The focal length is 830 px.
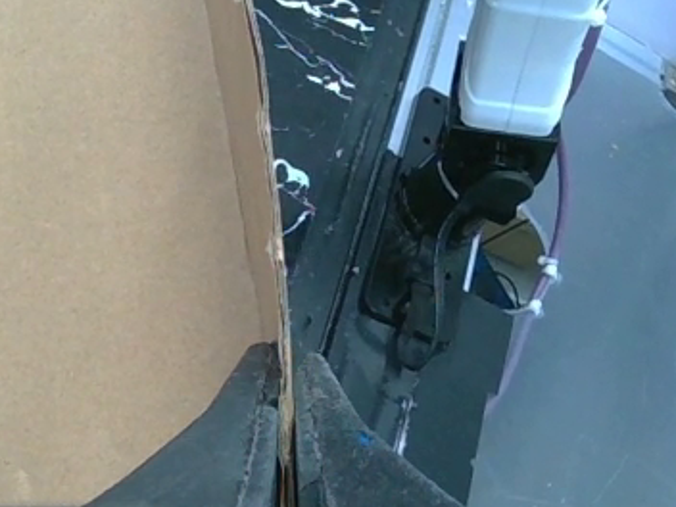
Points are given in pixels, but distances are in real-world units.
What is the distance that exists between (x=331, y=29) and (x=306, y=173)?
0.434 ft

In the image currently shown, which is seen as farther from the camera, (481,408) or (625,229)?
(625,229)

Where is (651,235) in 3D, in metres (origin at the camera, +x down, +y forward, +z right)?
(-0.015, 0.710, 0.264)

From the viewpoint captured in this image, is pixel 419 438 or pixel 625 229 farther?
pixel 625 229

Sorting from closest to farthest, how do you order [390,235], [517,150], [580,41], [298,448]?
1. [298,448]
2. [580,41]
3. [517,150]
4. [390,235]

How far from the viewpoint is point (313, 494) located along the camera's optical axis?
0.274 ft

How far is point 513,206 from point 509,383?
0.453 feet

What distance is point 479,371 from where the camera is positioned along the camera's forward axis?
22.70 inches

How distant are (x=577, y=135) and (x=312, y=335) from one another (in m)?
0.321

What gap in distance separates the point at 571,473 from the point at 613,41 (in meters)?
0.413

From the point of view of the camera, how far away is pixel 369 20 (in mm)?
664

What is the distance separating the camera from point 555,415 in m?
0.594

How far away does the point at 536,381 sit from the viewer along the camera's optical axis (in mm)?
599

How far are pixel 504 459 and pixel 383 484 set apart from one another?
0.502m

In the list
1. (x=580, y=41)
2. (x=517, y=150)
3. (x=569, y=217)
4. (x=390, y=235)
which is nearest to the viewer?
(x=580, y=41)

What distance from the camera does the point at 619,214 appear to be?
70.2 centimetres

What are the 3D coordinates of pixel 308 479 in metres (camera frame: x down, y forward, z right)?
(0.024, 0.088, -0.003)

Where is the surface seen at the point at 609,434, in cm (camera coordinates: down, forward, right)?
(13.2, 61.0, 19.7)

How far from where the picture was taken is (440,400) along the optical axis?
0.554 meters

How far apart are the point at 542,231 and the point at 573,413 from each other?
14.3 cm

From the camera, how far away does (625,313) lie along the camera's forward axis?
2.171 ft

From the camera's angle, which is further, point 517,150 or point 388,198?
point 388,198

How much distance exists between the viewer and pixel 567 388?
23.94 inches
